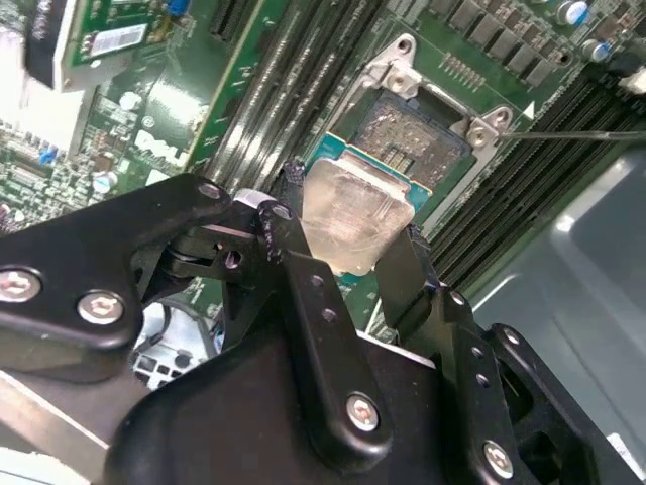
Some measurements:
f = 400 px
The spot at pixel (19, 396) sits 0.053 metres from the camera.
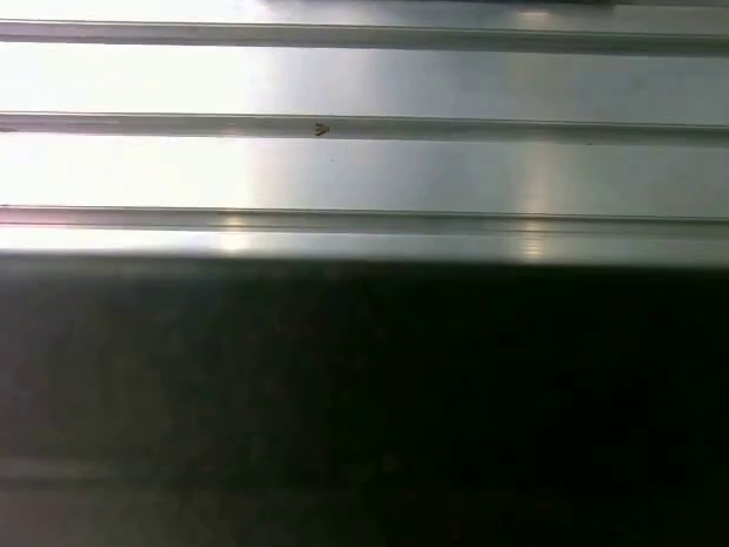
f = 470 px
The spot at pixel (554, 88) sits 0.197 metres from the camera.
